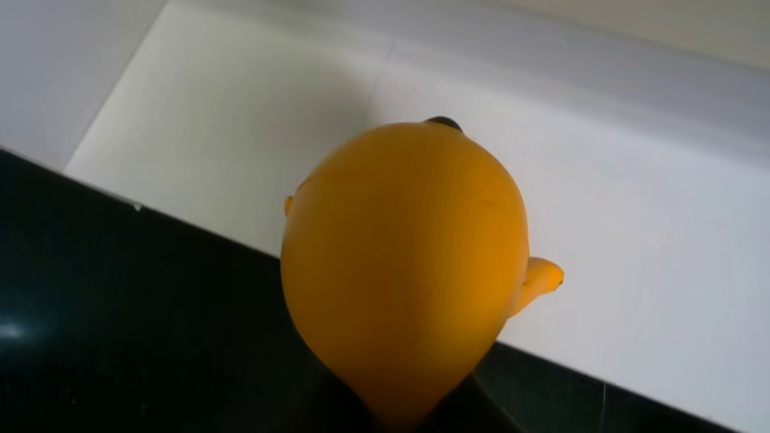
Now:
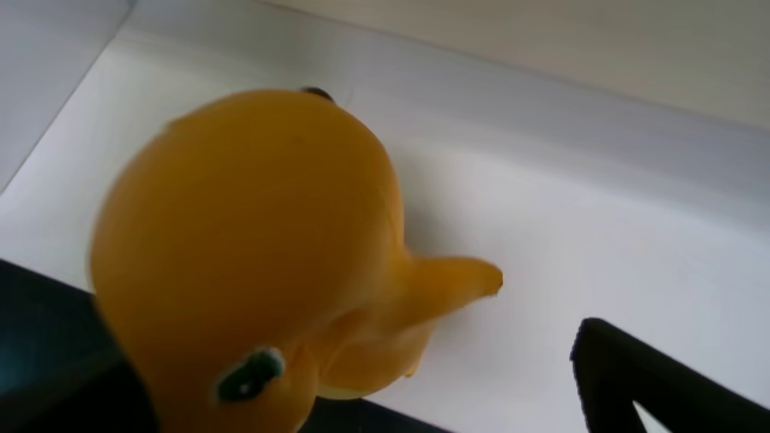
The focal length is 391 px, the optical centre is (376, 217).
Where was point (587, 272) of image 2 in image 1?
[607, 204]
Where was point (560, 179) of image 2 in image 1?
[586, 123]
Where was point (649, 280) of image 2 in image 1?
[663, 213]
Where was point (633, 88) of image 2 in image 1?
[660, 39]
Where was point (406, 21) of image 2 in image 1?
out of view
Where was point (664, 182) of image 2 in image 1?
[684, 126]
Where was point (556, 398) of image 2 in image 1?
[574, 309]
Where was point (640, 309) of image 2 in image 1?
[654, 237]
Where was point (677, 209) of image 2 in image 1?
[694, 151]
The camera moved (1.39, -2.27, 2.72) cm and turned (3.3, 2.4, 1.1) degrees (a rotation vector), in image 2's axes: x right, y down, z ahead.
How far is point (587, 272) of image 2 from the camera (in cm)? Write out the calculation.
Same point in image 1: (607, 204)
Lens distortion: small
With the camera's turn undone = (607, 204) rotated by (-3.3, -2.4, -1.1) degrees = (585, 222)
Parallax in y = 222 − 272 = -50 px
Pixels from centre = 222 − 217 = 5 px
Depth = (focal length × move down − pixels from centre × move ahead) ÷ parallax = (391 × (-2.27) − 5 × 2.72) ÷ (-50) = (-887.57 − 13.6) ÷ (-50) = -901.17 ÷ (-50) = 18.0 cm
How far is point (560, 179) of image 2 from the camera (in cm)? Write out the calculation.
Same point in image 1: (586, 123)
Lens distortion: small
With the camera's turn undone = (586, 123) rotated by (-3.3, -2.4, -1.1) degrees = (561, 145)
Parallax in y = 145 − 179 = -34 px
Pixels from centre = 145 − 217 = -72 px
Depth = (focal length × move down − pixels from centre × move ahead) ÷ parallax = (391 × (-2.27) − (-72) × 2.72) ÷ (-34) = (-887.57 − (-195.84)) ÷ (-34) = -691.73 ÷ (-34) = 20.3 cm
